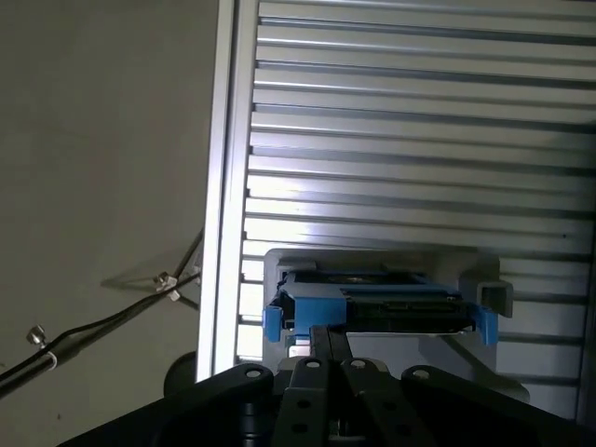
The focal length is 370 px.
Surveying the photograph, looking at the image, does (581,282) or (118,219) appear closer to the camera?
(581,282)

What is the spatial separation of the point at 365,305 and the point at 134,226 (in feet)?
3.668

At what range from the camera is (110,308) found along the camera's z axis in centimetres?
116.4

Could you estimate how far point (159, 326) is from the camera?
3.805ft

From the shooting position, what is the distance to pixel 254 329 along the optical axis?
1.136 ft

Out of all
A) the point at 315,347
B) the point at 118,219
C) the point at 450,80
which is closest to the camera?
the point at 315,347

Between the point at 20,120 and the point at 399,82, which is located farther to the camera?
the point at 20,120

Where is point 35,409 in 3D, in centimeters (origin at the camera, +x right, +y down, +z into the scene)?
(-84.1, 58.1, 117.2)

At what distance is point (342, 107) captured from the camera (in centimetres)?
34.4

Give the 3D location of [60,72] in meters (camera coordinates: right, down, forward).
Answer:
(-0.767, -0.506, 1.177)

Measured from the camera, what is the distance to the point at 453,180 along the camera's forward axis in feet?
1.127

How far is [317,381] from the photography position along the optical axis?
4.18 inches

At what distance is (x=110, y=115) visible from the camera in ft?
3.836

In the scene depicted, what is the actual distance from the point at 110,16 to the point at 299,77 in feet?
3.798

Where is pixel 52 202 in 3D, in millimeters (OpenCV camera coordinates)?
(-785, -84, 1170)

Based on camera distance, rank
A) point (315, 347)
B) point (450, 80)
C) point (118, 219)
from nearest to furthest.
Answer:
point (315, 347) → point (450, 80) → point (118, 219)

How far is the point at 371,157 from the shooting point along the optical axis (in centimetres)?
34.4

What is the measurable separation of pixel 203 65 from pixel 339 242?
3.362 feet

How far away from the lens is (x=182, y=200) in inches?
45.62

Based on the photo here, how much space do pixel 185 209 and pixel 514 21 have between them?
0.997 meters

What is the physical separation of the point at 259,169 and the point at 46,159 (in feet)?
3.750

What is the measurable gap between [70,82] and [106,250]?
557 millimetres
